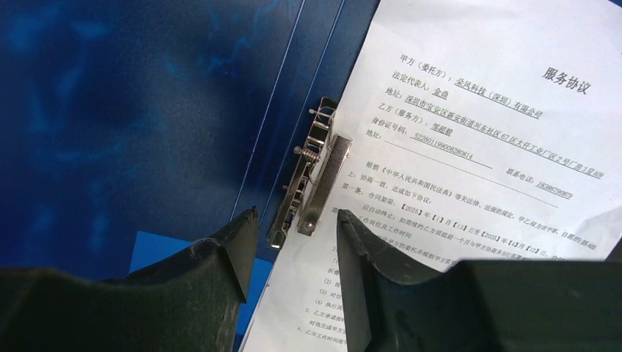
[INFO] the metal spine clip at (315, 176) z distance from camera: 0.193 m.
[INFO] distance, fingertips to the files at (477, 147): 0.122 m.
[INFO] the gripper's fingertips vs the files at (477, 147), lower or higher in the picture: Lower.
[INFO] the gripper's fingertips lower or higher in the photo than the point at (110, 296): Higher.
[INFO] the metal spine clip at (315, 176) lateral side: Right.
